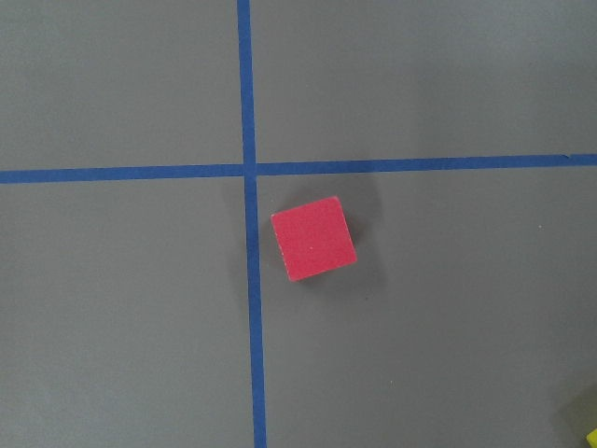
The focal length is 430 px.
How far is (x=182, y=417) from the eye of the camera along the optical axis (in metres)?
0.35

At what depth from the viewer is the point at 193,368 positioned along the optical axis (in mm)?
347

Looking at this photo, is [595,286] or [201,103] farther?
[595,286]

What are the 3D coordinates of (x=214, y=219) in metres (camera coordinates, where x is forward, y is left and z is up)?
(0.346, 0.067, 0.005)

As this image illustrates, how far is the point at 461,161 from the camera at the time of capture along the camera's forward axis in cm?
35.6

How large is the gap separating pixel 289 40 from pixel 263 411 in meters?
0.30

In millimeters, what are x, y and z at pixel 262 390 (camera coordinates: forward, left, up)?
(352, 29, -134)

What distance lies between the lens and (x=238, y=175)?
34.6 centimetres

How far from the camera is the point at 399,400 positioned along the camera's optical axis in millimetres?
358

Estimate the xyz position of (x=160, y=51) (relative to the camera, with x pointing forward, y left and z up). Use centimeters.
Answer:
(34.0, 10.8, 13.7)

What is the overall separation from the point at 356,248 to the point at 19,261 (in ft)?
0.88

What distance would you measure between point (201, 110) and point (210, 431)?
258 mm

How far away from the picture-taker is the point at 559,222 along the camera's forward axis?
1.189 feet

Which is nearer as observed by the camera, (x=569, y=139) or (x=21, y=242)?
(x=21, y=242)

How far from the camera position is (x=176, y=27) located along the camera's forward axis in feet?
1.12

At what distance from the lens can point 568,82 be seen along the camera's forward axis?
14.17 inches

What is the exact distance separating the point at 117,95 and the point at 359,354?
283 millimetres

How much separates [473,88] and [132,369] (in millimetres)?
357

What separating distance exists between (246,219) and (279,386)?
13.8 cm

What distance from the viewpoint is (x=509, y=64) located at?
357 millimetres
